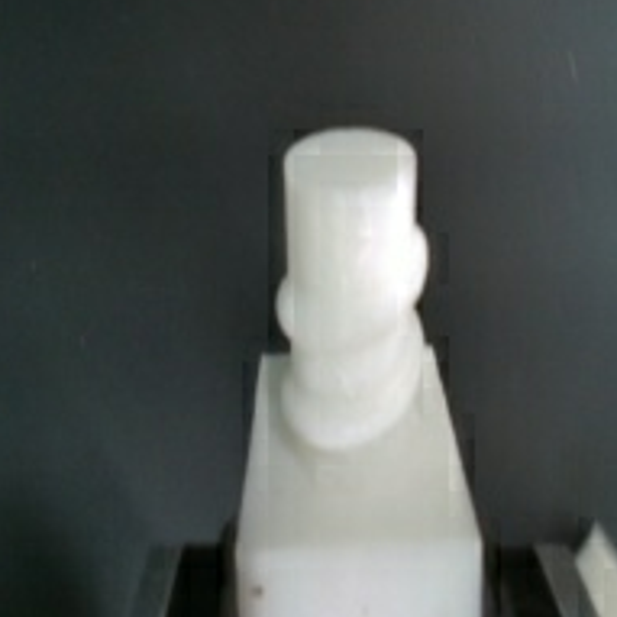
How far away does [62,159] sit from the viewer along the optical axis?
0.402ft

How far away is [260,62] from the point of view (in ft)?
0.40

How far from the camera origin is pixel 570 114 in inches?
4.82

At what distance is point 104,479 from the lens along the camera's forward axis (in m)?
0.13

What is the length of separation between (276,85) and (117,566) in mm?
79

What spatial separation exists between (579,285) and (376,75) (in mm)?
59

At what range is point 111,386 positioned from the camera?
0.13 meters

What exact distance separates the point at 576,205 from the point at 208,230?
9.1 centimetres

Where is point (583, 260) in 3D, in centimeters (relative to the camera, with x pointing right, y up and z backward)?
(6.9, 0.7, -12.6)

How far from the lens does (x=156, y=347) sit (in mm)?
127

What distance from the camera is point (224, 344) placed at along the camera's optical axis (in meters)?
0.13

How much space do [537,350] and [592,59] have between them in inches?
1.64

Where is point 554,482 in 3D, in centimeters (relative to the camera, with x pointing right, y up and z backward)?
(6.4, -2.6, -13.2)

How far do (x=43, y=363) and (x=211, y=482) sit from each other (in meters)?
0.04

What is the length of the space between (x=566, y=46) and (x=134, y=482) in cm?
12.2

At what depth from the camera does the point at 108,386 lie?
0.13 metres

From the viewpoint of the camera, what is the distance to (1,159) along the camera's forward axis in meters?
0.12

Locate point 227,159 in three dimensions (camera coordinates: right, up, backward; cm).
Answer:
(-1.9, 2.0, -12.3)
